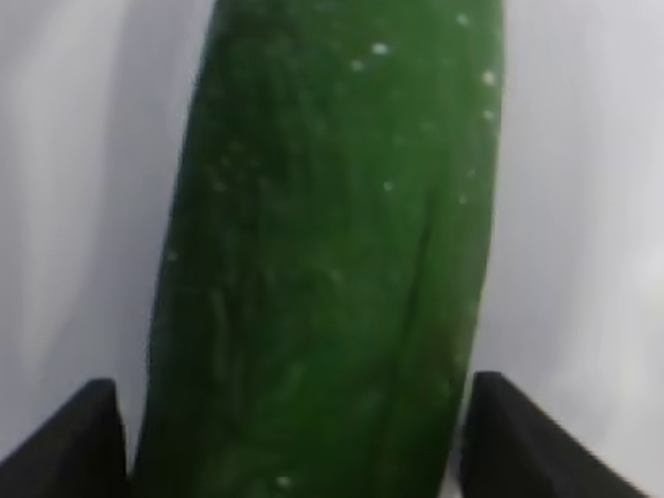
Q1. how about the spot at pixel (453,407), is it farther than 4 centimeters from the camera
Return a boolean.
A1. true

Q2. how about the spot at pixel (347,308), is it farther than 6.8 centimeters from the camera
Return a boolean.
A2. true

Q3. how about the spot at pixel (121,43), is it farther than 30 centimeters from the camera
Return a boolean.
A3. false

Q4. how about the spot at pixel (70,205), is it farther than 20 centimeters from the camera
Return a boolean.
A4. false

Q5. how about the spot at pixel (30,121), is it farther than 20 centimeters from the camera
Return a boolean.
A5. false

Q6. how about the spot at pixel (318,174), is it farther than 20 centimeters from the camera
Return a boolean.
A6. false

